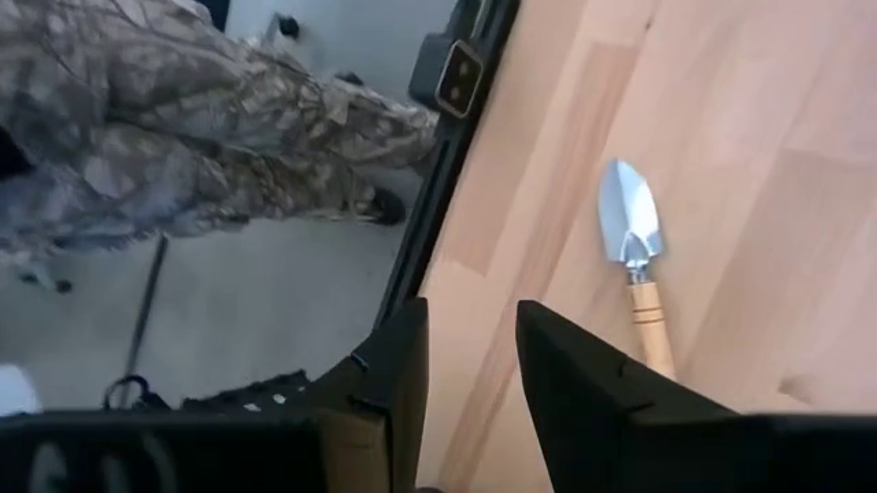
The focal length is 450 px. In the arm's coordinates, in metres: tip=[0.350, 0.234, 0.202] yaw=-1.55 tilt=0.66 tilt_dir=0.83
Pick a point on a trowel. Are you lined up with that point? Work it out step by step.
Trowel: pixel (632, 260)
Where the gripper would land if lowered straight down: (609, 294)
Error right in the picture ≈ 0.015 m
Error up in the picture ≈ 0.022 m
Picture right, in the arm's axes = (cos(yaw), sin(yaw)) = (cos(-1.55), sin(-1.55)) = (0.021, -1.000)
Picture up, in the arm's axes = (-sin(yaw), cos(yaw)) = (1.000, 0.021)
Move = error right × picture right + error up × picture up = 0.015 × (0.021, -1.000) + 0.022 × (1.000, 0.021) = (0.022, -0.015) m
New position = tip + move = (0.350, 0.234) + (0.022, -0.015) = (0.372, 0.219) m
Distance to move = √(0.022² + (-0.015)²) = 0.027 m
Lined up (within 0.02 m)? 0.027 ≥ 0.02, so no
